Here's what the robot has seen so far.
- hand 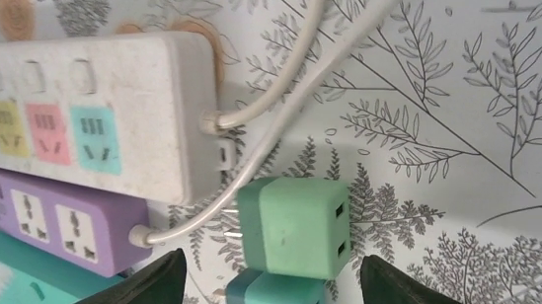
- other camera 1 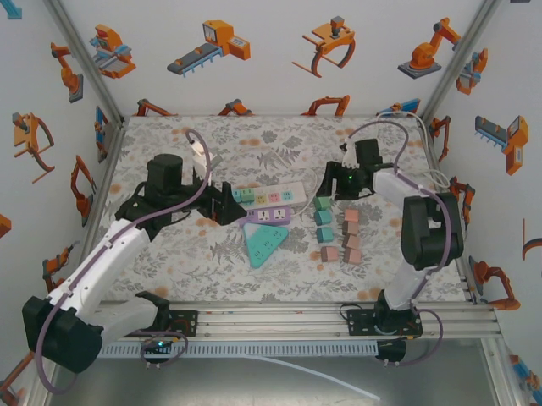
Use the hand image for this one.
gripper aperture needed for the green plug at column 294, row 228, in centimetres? 4.9 cm
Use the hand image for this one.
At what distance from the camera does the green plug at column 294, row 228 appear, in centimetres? Somewhere near 16.4 cm.
